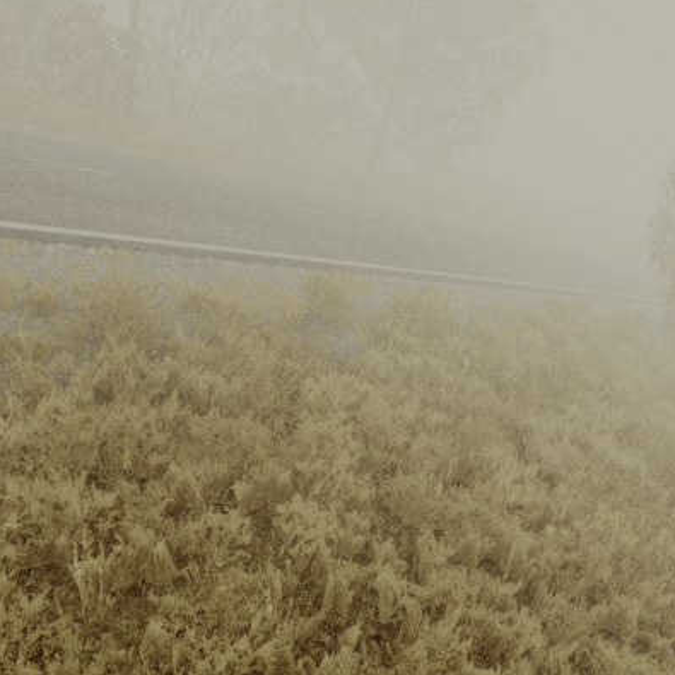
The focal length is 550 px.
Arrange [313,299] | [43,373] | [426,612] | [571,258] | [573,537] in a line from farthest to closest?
[571,258] > [313,299] > [43,373] > [573,537] > [426,612]

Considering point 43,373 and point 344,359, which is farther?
point 344,359

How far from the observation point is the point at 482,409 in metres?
6.46

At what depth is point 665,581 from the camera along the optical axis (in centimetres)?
420

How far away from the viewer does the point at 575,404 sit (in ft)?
25.2

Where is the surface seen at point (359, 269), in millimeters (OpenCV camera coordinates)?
(512, -1343, 11300)

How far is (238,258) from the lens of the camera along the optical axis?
979 cm

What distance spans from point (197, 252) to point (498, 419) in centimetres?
563

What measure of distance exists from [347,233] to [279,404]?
8.36m

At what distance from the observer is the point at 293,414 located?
583cm

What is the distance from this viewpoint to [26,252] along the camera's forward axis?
25.1 ft

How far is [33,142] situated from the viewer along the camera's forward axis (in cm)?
1276

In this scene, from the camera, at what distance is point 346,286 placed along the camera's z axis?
26.8 feet

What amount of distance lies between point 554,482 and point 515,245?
618 inches

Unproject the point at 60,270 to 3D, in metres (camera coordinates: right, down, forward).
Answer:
(-3.42, -0.79, 7.51)

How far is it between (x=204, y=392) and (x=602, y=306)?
45.6 feet

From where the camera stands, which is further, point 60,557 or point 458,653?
point 60,557

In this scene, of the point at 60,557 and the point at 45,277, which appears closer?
the point at 60,557

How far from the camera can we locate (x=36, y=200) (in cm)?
918

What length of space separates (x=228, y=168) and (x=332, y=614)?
55.7ft

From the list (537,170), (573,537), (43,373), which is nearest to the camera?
(573,537)

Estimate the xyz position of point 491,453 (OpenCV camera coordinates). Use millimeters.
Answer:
(1582, 1192, 5345)
